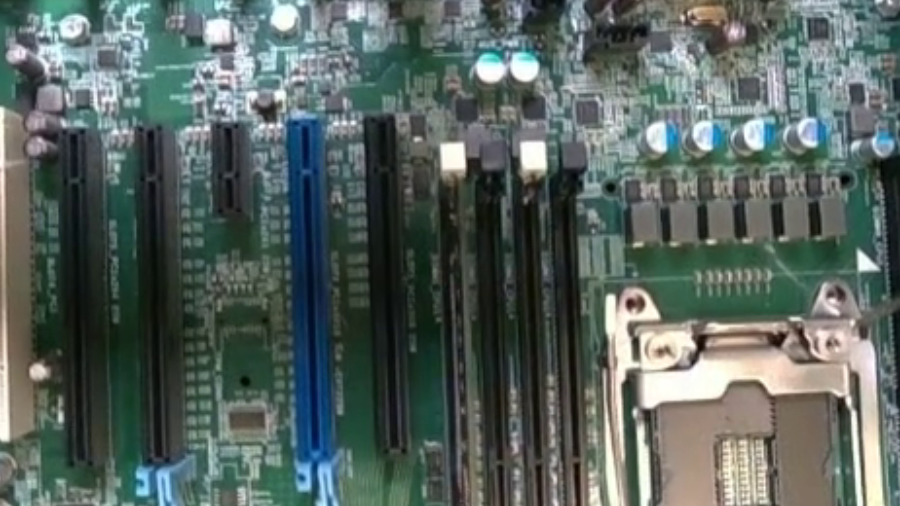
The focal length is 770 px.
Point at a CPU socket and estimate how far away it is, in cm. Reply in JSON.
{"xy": [745, 481], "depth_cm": 20.6}
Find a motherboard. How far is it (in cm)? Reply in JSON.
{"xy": [312, 261], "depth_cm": 20.3}
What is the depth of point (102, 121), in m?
0.211
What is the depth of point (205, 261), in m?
0.210
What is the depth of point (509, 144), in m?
0.212
